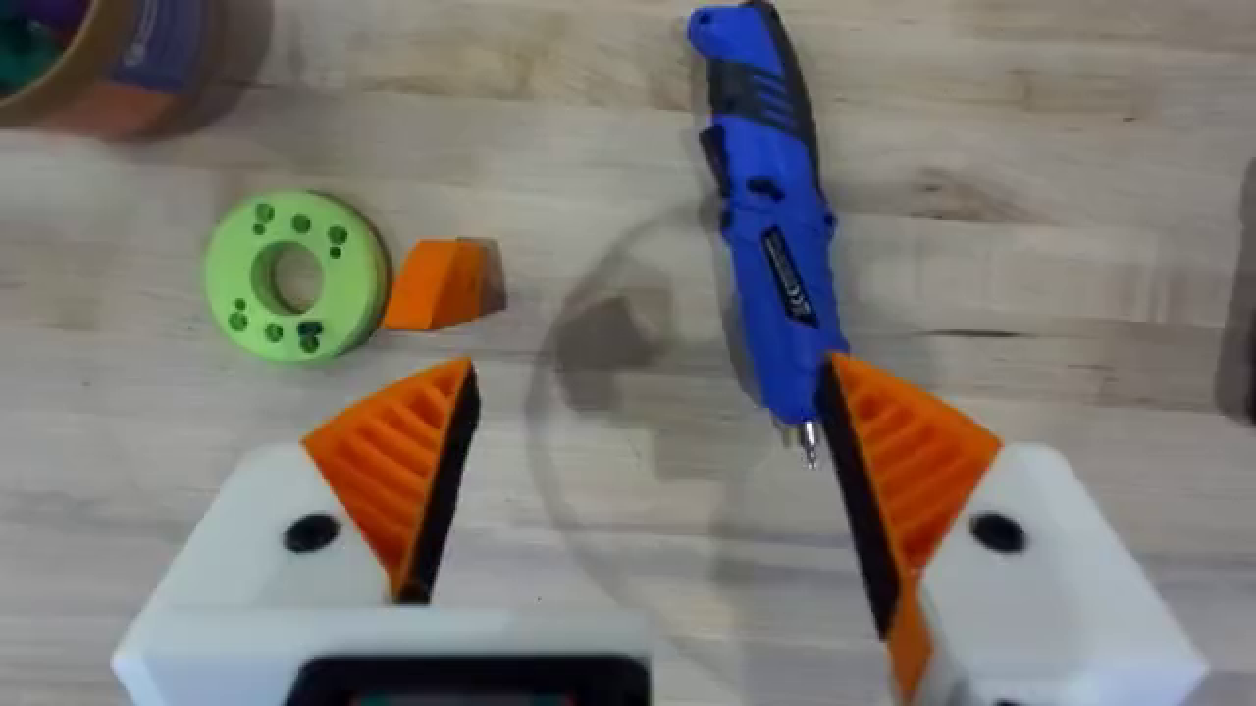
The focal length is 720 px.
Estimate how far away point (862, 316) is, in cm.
37.7
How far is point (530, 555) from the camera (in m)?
0.395
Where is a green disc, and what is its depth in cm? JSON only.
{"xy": [295, 275], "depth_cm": 38.1}
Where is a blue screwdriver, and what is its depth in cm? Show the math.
Location: (772, 216)
Endpoints: (723, 238), (834, 219)
Apparent span = √((834 − 723)² + (238 − 219)²) = 113 px
Real span ≈ 5.5 cm
Depth = focal length × real span / apparent span = 720 × 5.5 / 113 = 35.0 cm
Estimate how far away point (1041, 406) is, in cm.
37.9
